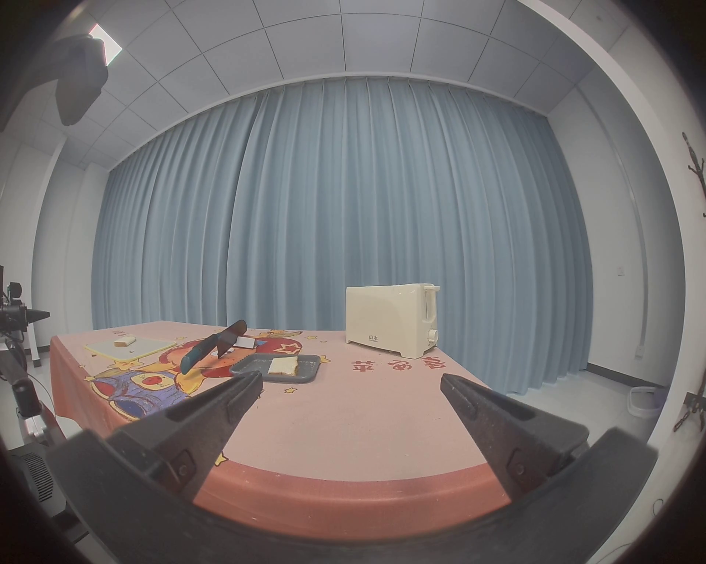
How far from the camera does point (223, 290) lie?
1222 mm

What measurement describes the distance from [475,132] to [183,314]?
2910mm

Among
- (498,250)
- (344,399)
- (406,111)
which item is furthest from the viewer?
(406,111)

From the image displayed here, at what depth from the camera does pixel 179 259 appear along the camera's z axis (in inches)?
50.66

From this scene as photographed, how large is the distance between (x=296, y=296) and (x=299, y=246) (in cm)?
32.3

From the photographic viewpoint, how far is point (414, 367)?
34.2 cm

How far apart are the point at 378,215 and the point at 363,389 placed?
1.106 m

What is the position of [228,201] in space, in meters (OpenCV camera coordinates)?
(-0.927, -0.612, 1.238)

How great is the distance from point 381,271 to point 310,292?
1.527 feet

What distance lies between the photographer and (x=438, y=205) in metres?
1.190

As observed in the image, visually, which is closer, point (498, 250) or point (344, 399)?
point (344, 399)

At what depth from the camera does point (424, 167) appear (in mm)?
1206

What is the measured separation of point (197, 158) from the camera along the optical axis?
131.4 centimetres

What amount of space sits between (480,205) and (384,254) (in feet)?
2.701

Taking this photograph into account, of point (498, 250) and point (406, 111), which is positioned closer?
point (498, 250)

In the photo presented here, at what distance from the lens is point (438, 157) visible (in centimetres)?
121.1

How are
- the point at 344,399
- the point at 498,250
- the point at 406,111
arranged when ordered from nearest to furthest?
1. the point at 344,399
2. the point at 498,250
3. the point at 406,111

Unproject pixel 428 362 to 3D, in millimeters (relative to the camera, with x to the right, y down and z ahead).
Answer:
(157, 165, 357)

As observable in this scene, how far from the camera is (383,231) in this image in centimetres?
119.3

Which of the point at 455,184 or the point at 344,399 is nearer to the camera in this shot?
the point at 344,399

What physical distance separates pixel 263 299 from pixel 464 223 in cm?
146.6

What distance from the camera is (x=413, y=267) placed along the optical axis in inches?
46.66

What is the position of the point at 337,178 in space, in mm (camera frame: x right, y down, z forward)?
(-101, -721, 1239)
